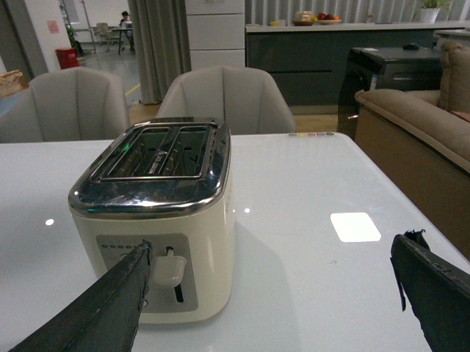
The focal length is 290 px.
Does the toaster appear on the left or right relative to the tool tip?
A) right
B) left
B
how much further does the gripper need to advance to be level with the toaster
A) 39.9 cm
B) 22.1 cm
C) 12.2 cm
C
